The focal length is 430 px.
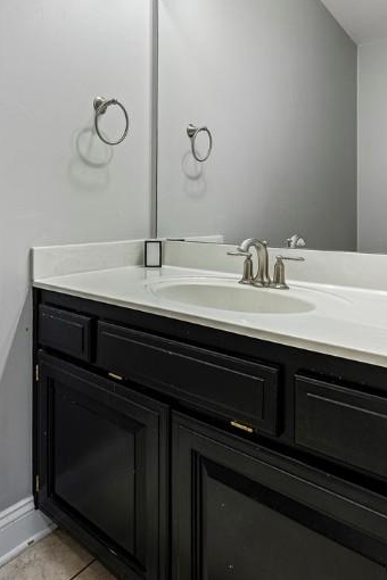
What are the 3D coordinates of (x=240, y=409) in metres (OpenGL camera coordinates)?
(0.09, -0.22, -0.84)

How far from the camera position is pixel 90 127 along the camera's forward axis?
4.81ft

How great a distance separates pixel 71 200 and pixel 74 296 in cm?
40

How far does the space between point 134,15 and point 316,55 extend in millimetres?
776

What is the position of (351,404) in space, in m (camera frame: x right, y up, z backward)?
(0.24, -0.18, -0.70)

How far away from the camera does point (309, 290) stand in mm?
1241

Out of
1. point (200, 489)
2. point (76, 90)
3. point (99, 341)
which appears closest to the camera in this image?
point (200, 489)

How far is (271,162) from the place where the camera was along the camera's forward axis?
1.42 metres

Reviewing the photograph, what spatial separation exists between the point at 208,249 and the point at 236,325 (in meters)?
0.80

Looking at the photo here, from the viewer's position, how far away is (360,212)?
48.5 inches

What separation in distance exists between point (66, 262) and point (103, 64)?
2.39 ft

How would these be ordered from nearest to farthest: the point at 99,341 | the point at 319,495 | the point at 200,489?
1. the point at 319,495
2. the point at 200,489
3. the point at 99,341

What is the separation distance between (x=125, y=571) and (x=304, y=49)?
60.4 inches

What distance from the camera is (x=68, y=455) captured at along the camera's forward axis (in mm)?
1286

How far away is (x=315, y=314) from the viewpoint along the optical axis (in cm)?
97

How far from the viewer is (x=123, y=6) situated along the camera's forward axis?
154cm

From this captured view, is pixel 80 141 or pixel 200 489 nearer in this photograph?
pixel 200 489

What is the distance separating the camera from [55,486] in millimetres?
1347

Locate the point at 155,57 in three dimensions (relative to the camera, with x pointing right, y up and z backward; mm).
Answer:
(-155, 949, -1682)

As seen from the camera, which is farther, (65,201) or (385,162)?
(65,201)

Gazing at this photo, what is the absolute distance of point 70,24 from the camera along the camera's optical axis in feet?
4.47

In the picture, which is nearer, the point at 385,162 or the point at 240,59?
the point at 385,162

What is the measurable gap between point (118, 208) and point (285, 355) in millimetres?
1039
